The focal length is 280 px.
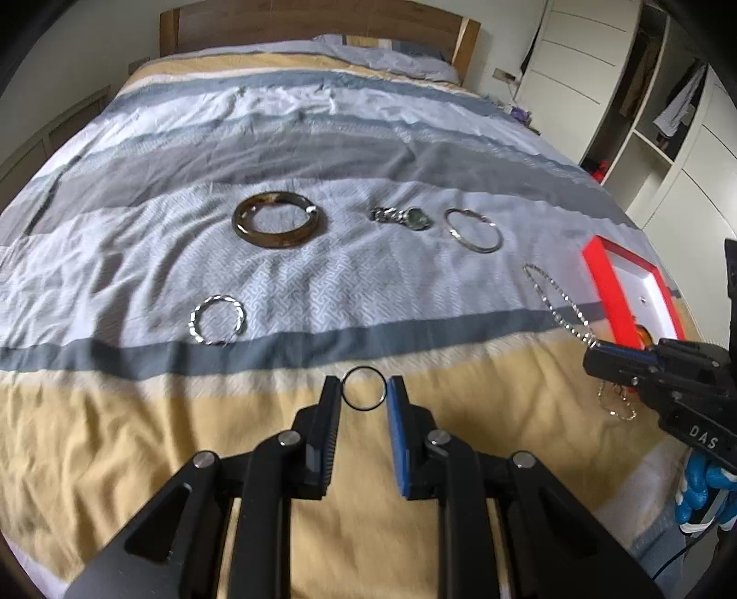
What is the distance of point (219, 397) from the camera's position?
140 mm

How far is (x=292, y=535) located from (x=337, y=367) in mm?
99

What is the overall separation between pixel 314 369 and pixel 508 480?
4.84 inches

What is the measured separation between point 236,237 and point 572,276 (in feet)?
1.161

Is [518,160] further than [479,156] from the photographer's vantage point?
Yes

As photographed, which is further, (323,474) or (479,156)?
(479,156)

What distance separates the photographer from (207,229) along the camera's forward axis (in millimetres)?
208

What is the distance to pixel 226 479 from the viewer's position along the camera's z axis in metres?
0.059

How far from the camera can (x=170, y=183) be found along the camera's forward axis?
244 mm

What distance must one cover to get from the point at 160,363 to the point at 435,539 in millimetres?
188

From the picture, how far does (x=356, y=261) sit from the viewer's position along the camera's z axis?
0.214m

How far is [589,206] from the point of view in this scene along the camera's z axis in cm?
42.0

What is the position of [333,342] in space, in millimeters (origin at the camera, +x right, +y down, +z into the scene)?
(-19, 20, 172)

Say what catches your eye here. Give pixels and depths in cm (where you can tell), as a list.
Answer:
- watch (403,217): 26.1 cm
- plain silver bangle (478,249)
- thin dark ring (363,408)
- twisted silver bangle (193,320)
- white wardrobe (668,138)
- brown bangle (276,240)

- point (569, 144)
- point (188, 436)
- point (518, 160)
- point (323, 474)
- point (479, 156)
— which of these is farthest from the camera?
point (569, 144)

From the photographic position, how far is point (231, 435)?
5.10 inches

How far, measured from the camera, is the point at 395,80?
2.813ft

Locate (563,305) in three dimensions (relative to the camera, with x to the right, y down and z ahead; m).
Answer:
(0.200, -0.005, 0.236)
